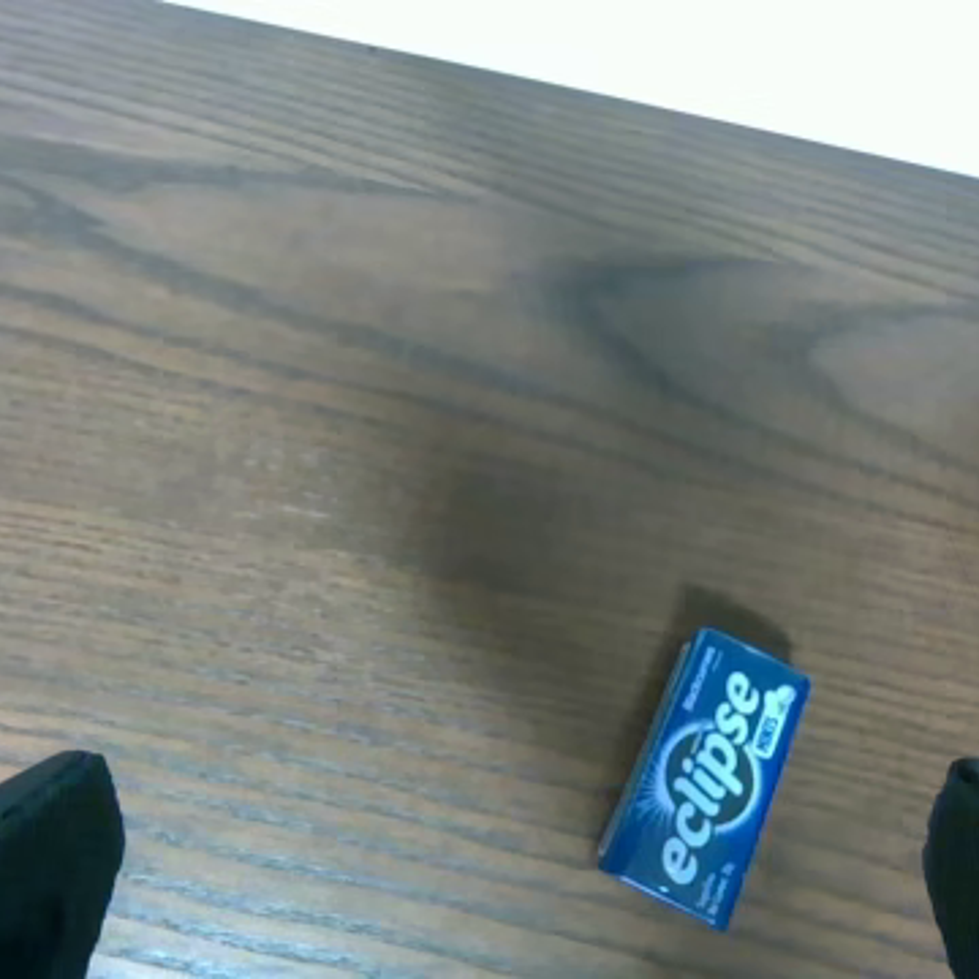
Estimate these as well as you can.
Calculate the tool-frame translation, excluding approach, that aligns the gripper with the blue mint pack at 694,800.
right 5.1 centimeters, then down 11.8 centimeters

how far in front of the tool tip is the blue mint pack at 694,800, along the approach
11.7 centimeters

